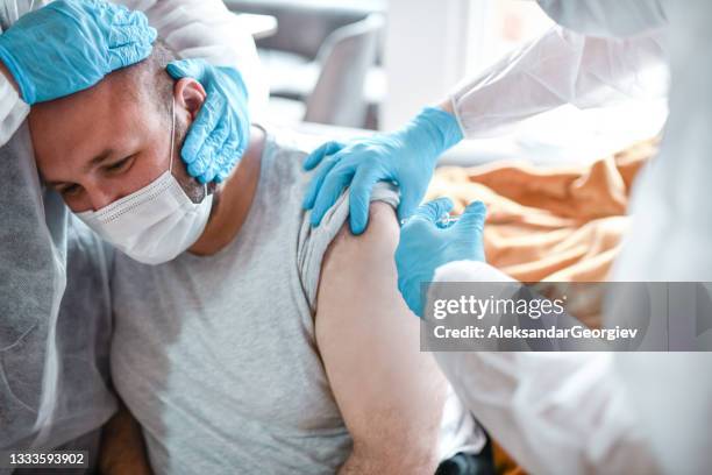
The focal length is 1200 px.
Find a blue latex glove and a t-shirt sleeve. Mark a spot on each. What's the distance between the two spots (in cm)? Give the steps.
Blue latex glove: pixel (381, 165), depth: about 142.9 cm
T-shirt sleeve: pixel (327, 235), depth: about 137.9 cm
Offset in the image plane: about 10.4 cm
Depth offset = 142.9 - 137.9 = 5.0 cm
Total distance = sqrt(offset in the image plane^2 + depth offset^2) = sqrt(10.4^2 + 5.0^2) = 11.5 cm
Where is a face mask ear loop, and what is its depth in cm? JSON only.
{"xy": [172, 135], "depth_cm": 139.6}
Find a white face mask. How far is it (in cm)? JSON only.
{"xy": [152, 218], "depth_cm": 138.1}
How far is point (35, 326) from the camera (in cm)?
140.1
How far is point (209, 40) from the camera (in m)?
1.516
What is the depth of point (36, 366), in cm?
142.2
